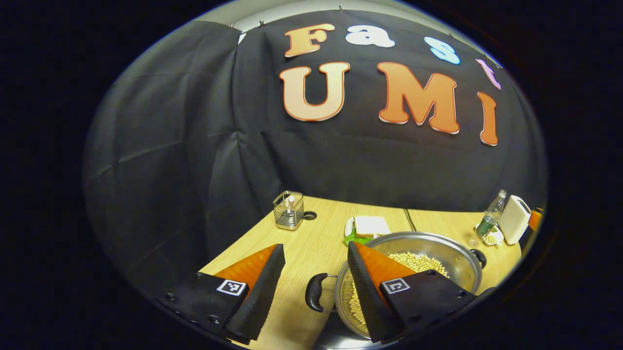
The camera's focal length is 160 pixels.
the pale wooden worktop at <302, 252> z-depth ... 15.0 in
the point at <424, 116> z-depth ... 16.4 in
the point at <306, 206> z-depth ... 25.0 in
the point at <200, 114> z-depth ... 19.1 in
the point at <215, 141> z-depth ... 23.2 in
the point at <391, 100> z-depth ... 17.4 in
